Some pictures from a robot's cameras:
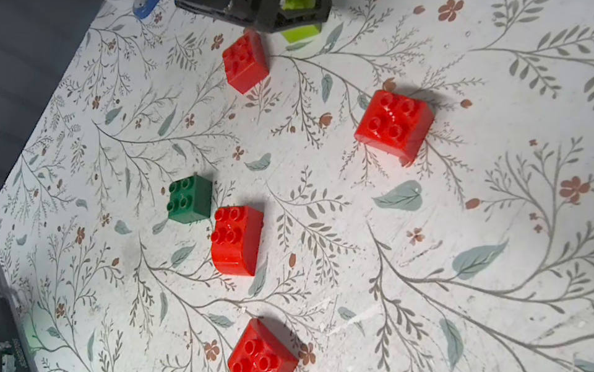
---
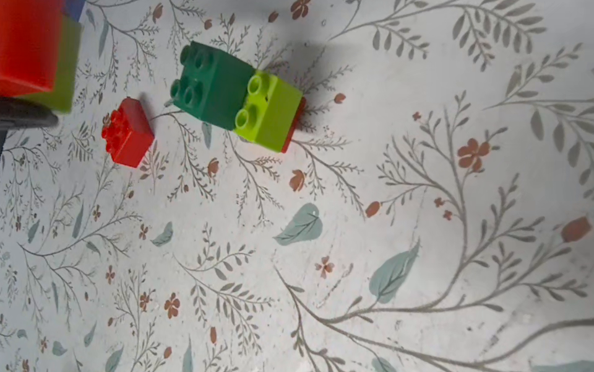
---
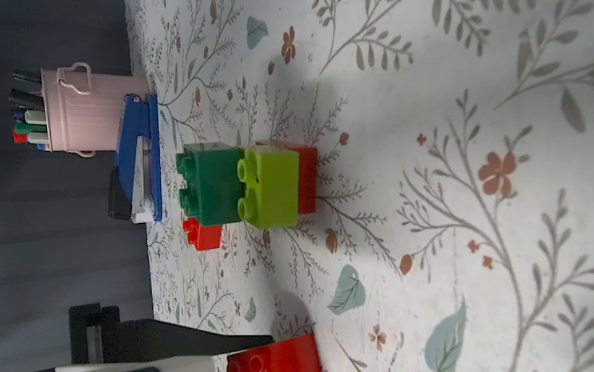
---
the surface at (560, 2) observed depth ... 0.104 metres
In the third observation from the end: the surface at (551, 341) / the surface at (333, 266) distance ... 0.135 metres
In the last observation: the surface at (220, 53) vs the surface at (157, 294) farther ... the surface at (157, 294)
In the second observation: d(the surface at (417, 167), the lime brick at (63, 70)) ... 0.139 metres
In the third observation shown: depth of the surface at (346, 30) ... 0.185 metres
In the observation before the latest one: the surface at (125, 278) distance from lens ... 0.333 metres
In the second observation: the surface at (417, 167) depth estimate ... 0.187 metres
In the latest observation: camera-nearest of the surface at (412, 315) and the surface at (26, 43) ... the surface at (412, 315)
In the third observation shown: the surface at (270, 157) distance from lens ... 0.181 metres
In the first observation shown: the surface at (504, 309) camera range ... 0.207 metres
